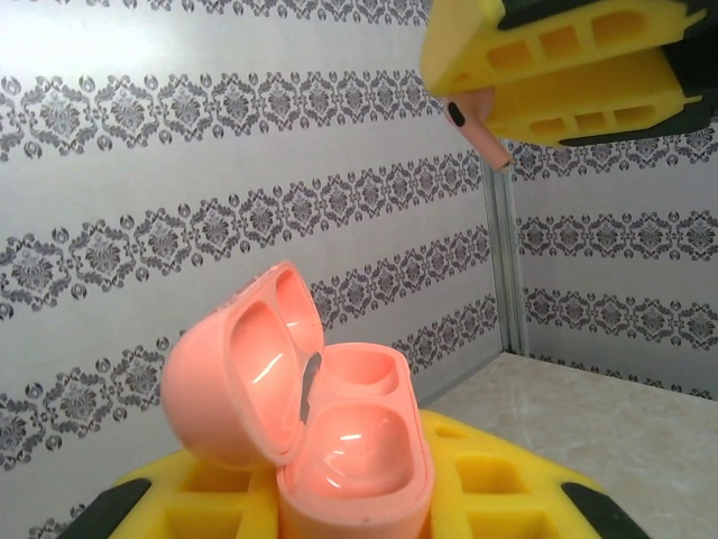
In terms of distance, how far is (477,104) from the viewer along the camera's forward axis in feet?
0.409

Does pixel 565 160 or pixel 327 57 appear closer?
pixel 327 57

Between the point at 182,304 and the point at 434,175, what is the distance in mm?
444

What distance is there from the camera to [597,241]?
2.298 ft

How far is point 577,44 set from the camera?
0.328ft

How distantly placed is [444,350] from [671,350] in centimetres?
33.9

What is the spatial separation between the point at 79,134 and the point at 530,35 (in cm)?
44.7

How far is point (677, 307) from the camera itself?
0.637 meters

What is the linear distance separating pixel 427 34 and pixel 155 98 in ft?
1.383

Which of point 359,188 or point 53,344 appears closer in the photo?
point 53,344

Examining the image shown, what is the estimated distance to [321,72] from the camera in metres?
0.581

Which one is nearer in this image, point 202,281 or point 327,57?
point 202,281

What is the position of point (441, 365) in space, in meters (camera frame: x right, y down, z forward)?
(0.155, 0.159, 0.762)

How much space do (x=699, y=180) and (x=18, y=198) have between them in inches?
30.83

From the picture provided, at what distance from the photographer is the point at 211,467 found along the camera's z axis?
69 mm

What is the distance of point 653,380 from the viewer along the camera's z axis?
68.9cm

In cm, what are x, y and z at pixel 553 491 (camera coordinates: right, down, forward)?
(2.8, 3.0, 6.1)

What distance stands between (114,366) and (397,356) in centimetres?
43.7

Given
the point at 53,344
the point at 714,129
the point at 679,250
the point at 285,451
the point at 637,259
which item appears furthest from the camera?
the point at 637,259

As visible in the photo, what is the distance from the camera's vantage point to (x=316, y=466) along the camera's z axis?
65 mm

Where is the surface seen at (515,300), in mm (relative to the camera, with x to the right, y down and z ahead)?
(311, 51, 835)

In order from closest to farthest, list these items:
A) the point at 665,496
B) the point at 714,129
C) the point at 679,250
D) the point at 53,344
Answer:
the point at 53,344
the point at 665,496
the point at 714,129
the point at 679,250

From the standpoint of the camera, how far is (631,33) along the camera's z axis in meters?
0.093
